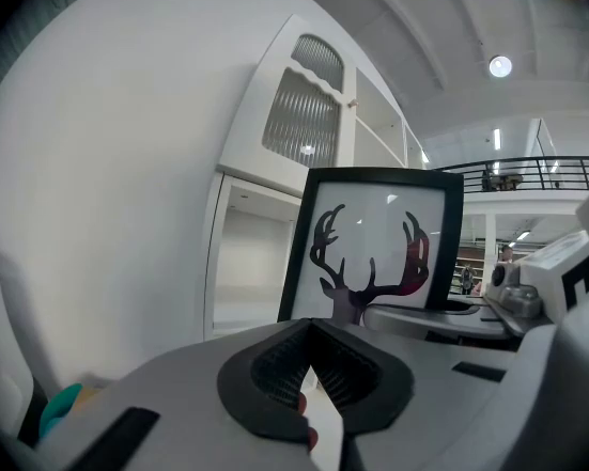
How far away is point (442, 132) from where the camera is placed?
1.496 metres

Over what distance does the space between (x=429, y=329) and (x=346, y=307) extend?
75 millimetres

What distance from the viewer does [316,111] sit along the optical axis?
1.082 ft

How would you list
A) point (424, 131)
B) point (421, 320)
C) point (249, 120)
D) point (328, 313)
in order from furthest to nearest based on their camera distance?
point (424, 131) > point (249, 120) > point (328, 313) > point (421, 320)

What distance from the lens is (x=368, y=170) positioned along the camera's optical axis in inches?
5.36

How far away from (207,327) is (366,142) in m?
0.715

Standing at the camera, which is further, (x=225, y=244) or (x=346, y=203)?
(x=225, y=244)

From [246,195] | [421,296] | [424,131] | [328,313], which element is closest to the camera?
[421,296]

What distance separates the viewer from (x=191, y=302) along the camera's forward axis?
0.279 meters

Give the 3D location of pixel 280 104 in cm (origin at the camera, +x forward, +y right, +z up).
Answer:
(28.2, -3.3, 27.1)

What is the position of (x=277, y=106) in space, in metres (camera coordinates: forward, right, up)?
(0.278, -0.039, 0.262)

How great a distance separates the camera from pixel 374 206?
0.428 feet

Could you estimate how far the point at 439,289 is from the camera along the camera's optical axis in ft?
0.300

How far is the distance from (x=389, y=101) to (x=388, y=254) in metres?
0.866

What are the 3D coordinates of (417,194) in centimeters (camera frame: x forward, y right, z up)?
(10.9, 10.0, 3.4)

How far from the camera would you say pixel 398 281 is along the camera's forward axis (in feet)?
0.368

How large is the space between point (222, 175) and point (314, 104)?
284mm

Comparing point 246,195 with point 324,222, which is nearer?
point 324,222

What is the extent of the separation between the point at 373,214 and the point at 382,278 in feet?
0.184

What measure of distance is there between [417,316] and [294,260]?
5.08 inches

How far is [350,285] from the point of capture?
5.38 inches

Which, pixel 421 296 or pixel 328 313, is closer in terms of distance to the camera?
pixel 421 296

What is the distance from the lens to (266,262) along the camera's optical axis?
53.6 cm
